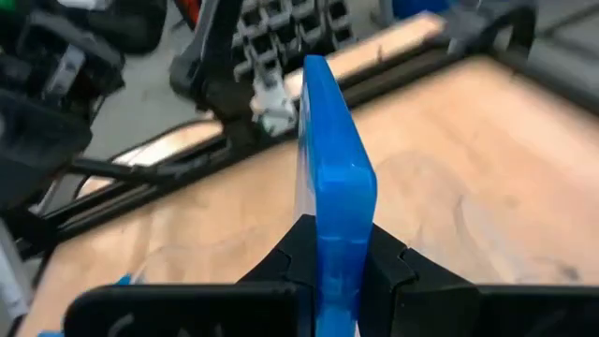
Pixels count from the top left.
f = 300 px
**Question:** Would you say the spot at (68, 196) is behind the spot at (416, 212), depth-wise, from the camera's view?
**Answer:** Yes.

**Question:** camera to the spot at (95, 308) distance pls
Tell me briefly.
**Answer:** I'd estimate 3.6 cm.

**Question:** I'm trying to tell which is farther from the camera, the spot at (347, 318) or the spot at (502, 217). Tell me briefly.
**Answer:** The spot at (502, 217) is deeper.

**Question:** The spot at (196, 63) is how far from the camera? Tell me briefly.
**Answer:** That's 36.5 cm.

**Question:** What distance separates the spot at (348, 19) from the camera? Tell me briefly.
**Answer:** Estimated at 187.1 cm.

**Question:** What's the as-the-crow-flies distance from the spot at (502, 217) to the spot at (68, 196)? Tell me briefly.
**Answer:** About 64.4 cm.

